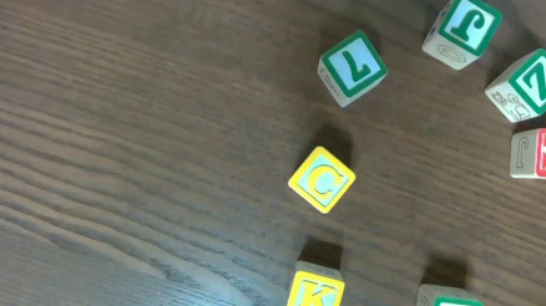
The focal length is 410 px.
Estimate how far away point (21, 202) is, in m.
0.263
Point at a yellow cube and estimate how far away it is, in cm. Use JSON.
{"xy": [322, 179], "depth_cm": 23.8}
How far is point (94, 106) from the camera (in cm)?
26.2
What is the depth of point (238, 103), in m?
0.265
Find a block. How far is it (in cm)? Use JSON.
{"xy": [469, 19], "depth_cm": 23.8}
